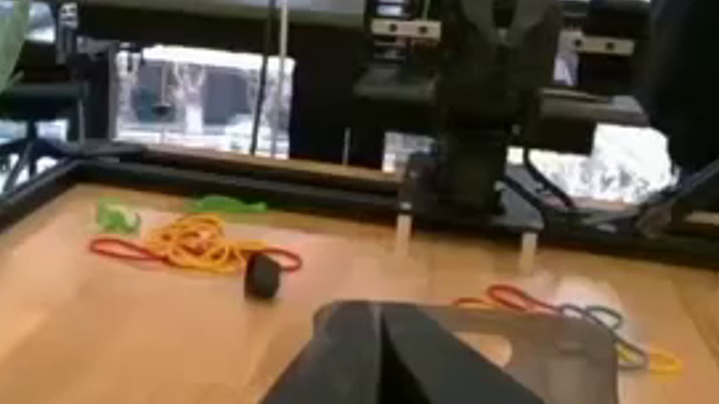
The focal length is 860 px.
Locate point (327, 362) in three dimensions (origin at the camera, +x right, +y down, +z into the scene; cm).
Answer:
(-0.3, 1.6, 8.6)

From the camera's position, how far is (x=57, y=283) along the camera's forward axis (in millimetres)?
576

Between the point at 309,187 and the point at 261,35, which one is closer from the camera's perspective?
the point at 309,187

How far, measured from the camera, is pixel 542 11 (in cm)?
54.8

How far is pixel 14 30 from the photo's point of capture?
35.2 centimetres

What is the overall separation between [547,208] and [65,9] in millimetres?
720

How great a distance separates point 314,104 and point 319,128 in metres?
0.032

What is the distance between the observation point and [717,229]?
801mm

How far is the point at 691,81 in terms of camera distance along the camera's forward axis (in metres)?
0.916

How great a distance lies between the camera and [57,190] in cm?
75.1

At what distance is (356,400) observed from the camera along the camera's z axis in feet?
0.254

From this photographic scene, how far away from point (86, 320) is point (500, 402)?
0.492m

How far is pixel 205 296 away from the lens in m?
0.582

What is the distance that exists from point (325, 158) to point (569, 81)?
572mm

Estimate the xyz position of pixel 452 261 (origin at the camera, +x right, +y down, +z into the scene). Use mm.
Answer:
(73, 48, 705)

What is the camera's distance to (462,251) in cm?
72.8

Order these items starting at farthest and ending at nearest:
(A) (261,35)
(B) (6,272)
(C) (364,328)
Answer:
(A) (261,35), (B) (6,272), (C) (364,328)

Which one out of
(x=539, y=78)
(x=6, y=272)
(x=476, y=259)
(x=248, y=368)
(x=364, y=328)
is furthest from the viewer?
(x=476, y=259)

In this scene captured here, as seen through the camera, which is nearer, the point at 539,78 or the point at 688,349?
the point at 539,78

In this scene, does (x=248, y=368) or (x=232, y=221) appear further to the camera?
(x=232, y=221)

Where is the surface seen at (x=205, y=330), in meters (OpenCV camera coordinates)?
(-0.098, 0.081, 0.535)

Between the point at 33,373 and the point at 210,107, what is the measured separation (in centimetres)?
186.0

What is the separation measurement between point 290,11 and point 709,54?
48.1 centimetres
